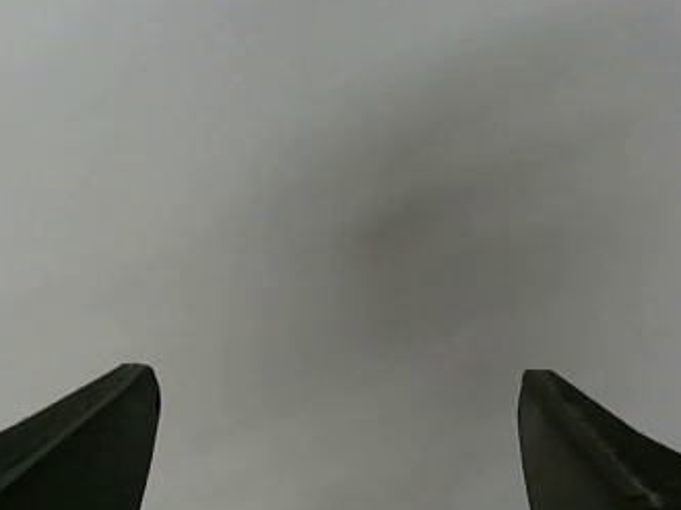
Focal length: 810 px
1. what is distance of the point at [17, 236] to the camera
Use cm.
27.5 cm
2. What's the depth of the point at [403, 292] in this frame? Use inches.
10.8 in
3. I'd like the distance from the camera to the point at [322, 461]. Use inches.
12.3 in
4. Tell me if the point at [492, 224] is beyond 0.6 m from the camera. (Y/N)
N
